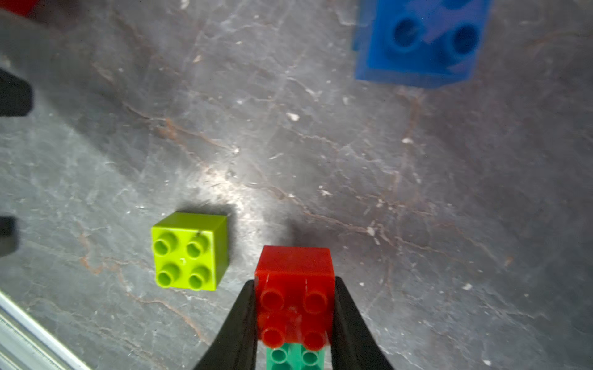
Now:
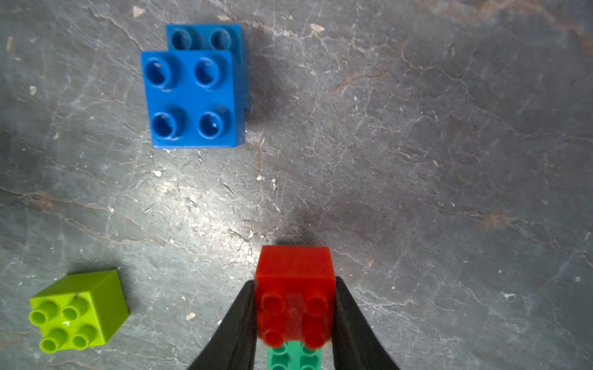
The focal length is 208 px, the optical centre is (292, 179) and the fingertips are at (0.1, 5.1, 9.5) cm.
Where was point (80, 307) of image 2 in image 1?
[203, 245]
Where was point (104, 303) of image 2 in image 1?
[218, 247]
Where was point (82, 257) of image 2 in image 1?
[194, 196]
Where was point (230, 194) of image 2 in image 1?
[369, 153]
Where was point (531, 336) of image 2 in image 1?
out of view
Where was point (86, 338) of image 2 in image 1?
[202, 280]
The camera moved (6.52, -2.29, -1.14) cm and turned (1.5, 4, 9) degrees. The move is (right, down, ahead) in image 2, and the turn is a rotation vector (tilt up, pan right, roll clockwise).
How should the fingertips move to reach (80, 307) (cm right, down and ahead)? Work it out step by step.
Match in image 1: (203, 245)
Lens distortion: small
Corrected for the turn = (203, 245) rotated by (-1.5, -4, -9) degrees = (197, 268)
Parallax in x = 197 - 80 = 117 px
Pixels from centre = 197 - 292 = -95 px
Depth = (focal length × move right - pixels from centre × move ahead) / parallax = (208 × 6.52 - (-95) × (-1.14)) / 117 = (1356.16 - 108.3) / 117 = 1247.86 / 117 = 10.7 cm
Right of the camera ≈ -10.9 cm
Down from the camera ≈ 6.2 cm
From the fingertips = (right, down, depth) - fingertips = (-10.9, 6.2, 10.7) - (0.1, 5.1, 9.5) = (-11.0, 1.1, 1.2) cm
Between the fingers? no
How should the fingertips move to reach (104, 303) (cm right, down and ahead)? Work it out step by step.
Match in image 1: (218, 247)
Lens distortion: small
Corrected for the turn = (218, 247) rotated by (-1.5, -4, -9) degrees = (213, 267)
Parallax in x = 213 - 104 = 109 px
Pixels from centre = 213 - 292 = -79 px
Depth = (focal length × move right - pixels from centre × move ahead) / parallax = (208 × 6.52 - (-79) × (-1.14)) / 109 = (1356.16 - 90.06) / 109 = 1266.1 / 109 = 11.6 cm
Right of the camera ≈ -10.5 cm
Down from the camera ≈ 6.4 cm
From the fingertips = (right, down, depth) - fingertips = (-10.5, 6.4, 11.6) - (0.1, 5.1, 9.5) = (-10.6, 1.3, 2.1) cm
Between the fingers? no
